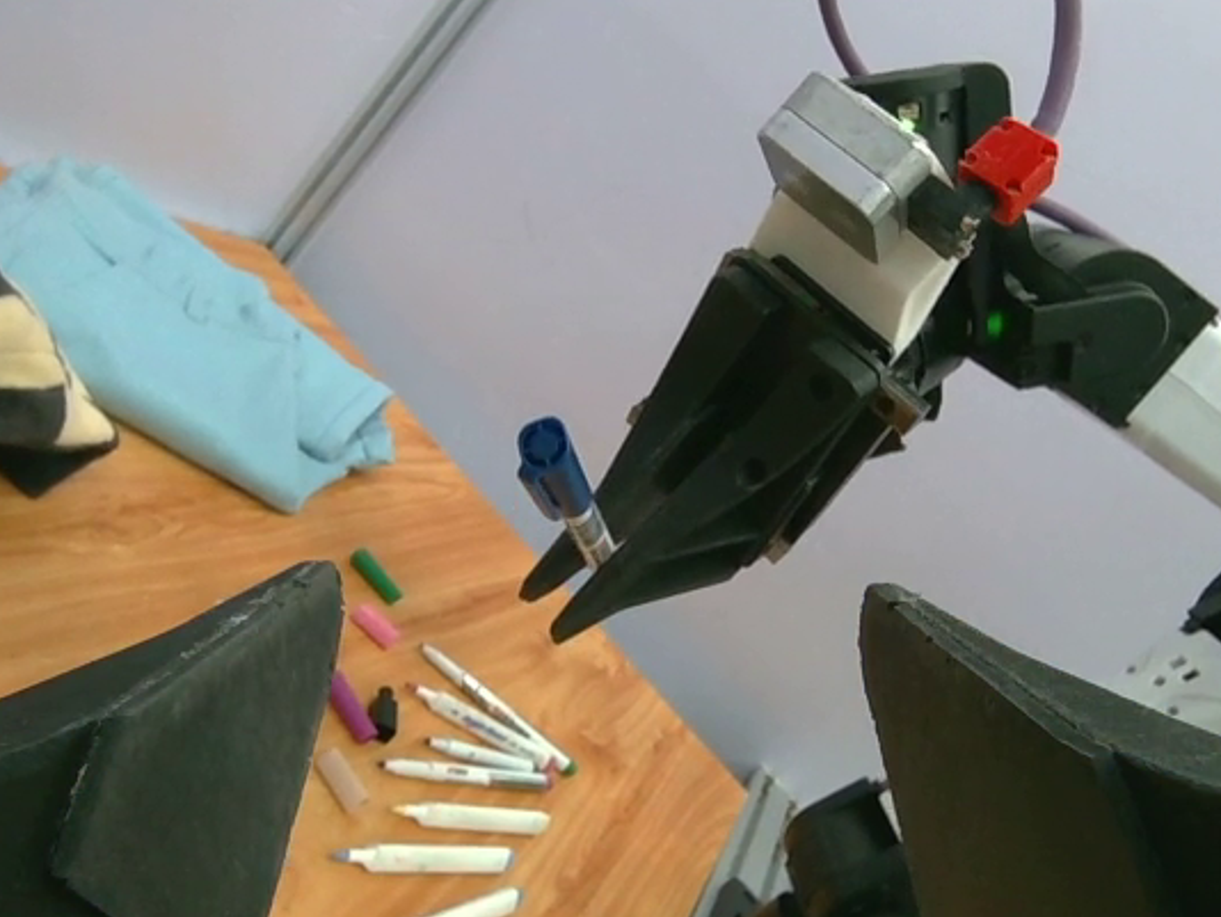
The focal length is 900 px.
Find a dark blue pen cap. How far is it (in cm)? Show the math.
Location: (554, 479)
Edges: (521, 482), (576, 459)
Span in pixels = √((576 - 521)² + (482 - 459)²) = 60 px
Actual span ≈ 1.3 cm
Depth = focal length × actual span / span in pixels = 900 × 1.3 / 60 = 19.5 cm
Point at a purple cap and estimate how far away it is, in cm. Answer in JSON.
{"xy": [350, 712], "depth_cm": 46.7}
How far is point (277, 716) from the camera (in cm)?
12.2
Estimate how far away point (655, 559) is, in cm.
28.1
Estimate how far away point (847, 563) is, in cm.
79.5
